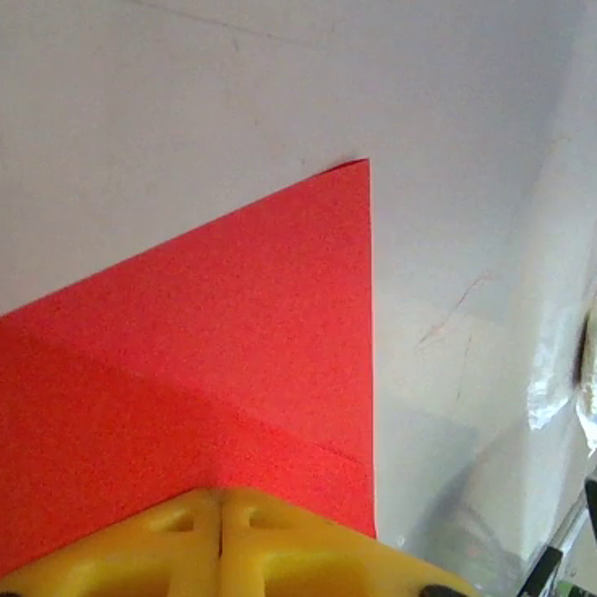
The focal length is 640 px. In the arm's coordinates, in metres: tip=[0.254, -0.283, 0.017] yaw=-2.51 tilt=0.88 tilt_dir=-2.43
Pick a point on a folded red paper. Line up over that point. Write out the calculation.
Folded red paper: pixel (177, 367)
Where the gripper would land: (203, 511)
Offset right in the picture ≈ -0.005 m
Offset up in the picture ≈ 0.027 m
Picture right, in the arm's axes = (cos(yaw), sin(yaw)) = (cos(-2.51), sin(-2.51)) = (-0.807, -0.590)
Picture up, in the arm's axes = (-sin(yaw), cos(yaw)) = (0.590, -0.807)
Move = offset right · picture right + offset up · picture up = -0.005 · (-0.807, -0.590) + 0.027 · (0.590, -0.807) = (0.020, -0.019) m
Goal = tip + move = (0.254, -0.283) + (0.020, -0.019) = (0.274, -0.302) m
Distance to move = √(0.020² + (-0.019)²) = 0.028 m
Lined up before moving (within 0.02 m)? 0.028 ≥ 0.02, so no
